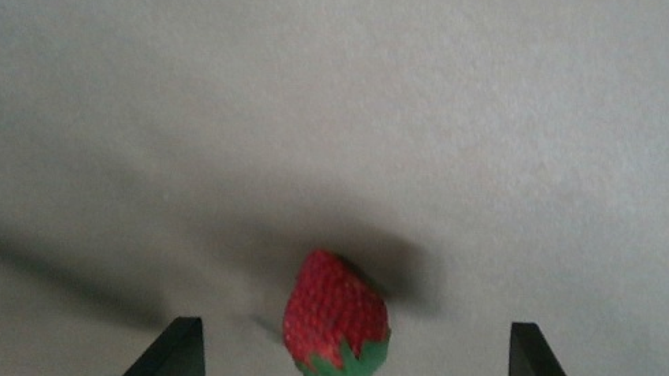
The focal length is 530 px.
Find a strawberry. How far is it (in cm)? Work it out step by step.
Pixel: (336, 320)
Endpoints: (287, 304), (386, 342)
Apparent span = sqrt((386 - 287)^2 + (342 - 304)^2) = 106 px
True span: about 3.1 cm
Depth = focal length * true span / apparent span = 530 * 3.1 / 106 = 15.5 cm
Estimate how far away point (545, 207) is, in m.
0.176
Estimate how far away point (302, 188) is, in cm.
16.1
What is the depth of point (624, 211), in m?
0.182
